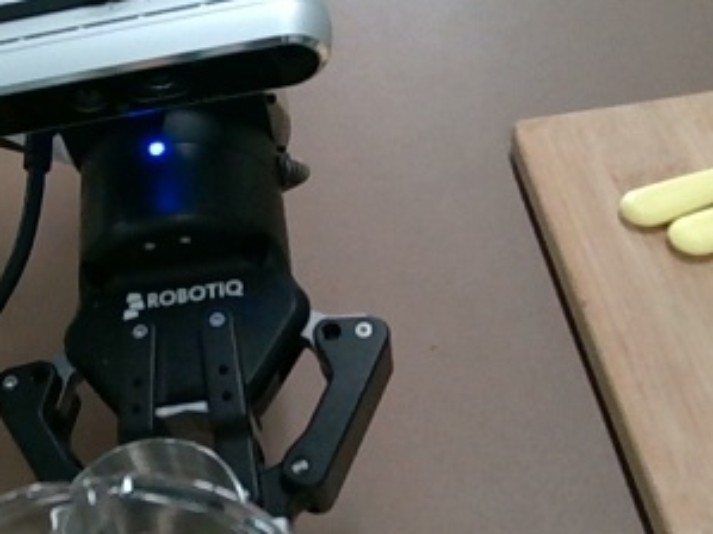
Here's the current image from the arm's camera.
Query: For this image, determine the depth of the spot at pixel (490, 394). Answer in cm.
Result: 40.5 centimetres
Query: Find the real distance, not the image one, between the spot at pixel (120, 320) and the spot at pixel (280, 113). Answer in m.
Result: 0.087 metres
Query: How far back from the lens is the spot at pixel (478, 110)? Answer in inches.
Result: 21.1 inches
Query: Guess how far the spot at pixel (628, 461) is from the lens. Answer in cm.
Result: 37.2 centimetres
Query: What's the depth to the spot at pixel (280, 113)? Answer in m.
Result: 0.296 metres
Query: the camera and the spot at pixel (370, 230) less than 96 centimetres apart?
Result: yep
